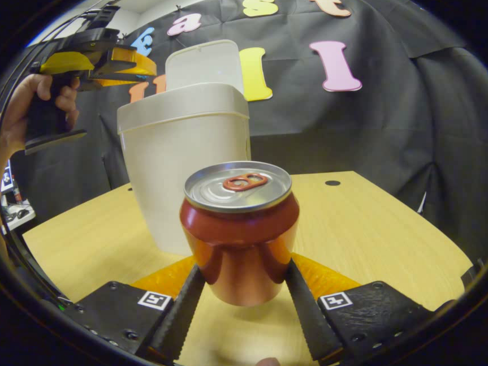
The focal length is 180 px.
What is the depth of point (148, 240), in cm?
33.8
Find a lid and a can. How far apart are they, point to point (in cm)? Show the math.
Lid: at (236, 185), depth ≈ 9.0 cm
Can: at (238, 210), depth ≈ 7.4 cm
Gap across the image ≈ 1.1 cm
Depth gap = 9.0 - 7.4 = 1.6 cm
Straight-line distance = √(gap across the image² + depth gap²) = √(1.1² + 1.6²) = 1.9 cm
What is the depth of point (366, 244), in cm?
25.0
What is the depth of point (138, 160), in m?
0.236
